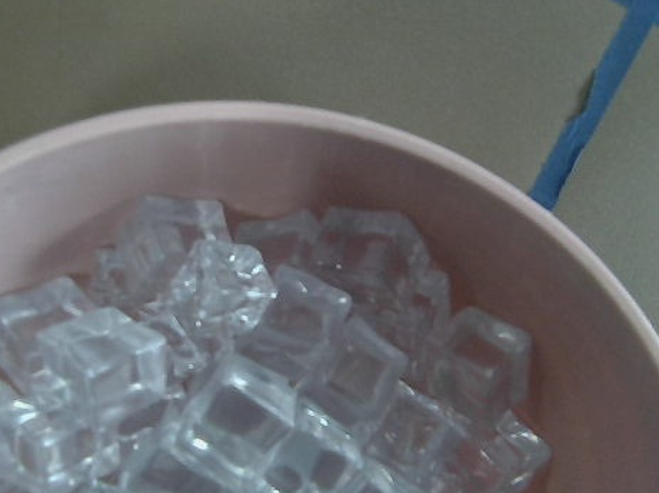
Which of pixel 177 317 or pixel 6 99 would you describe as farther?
pixel 6 99

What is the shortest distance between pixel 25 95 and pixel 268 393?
129 millimetres

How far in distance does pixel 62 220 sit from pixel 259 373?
0.062 meters

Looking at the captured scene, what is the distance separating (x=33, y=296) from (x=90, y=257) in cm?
1.8

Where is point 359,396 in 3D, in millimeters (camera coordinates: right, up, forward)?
(8, -40, 176)

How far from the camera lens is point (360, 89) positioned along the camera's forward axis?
0.221 meters

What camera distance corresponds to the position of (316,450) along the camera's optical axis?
0.164 m

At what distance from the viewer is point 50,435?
161 millimetres

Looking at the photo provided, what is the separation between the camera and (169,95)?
0.216m

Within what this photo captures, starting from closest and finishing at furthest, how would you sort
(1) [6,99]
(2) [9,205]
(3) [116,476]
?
1. (2) [9,205]
2. (3) [116,476]
3. (1) [6,99]

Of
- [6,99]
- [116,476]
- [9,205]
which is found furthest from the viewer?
[6,99]

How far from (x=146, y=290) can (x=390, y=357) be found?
68mm

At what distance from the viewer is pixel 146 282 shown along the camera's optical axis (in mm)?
174

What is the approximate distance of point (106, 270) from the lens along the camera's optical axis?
0.585ft

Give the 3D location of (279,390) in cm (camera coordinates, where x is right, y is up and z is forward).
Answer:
(-1.3, -3.7, 16.8)

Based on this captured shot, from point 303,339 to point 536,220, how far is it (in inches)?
2.80

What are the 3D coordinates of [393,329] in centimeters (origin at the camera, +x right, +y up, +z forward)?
(1.8, -2.3, 18.1)

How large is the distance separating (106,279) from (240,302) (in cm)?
4.0

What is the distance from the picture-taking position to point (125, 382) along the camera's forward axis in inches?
6.37

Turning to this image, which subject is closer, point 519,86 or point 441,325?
point 441,325

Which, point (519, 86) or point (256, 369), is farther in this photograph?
point (519, 86)

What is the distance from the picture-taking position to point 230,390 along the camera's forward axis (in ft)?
0.530

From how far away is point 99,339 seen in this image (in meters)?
0.163
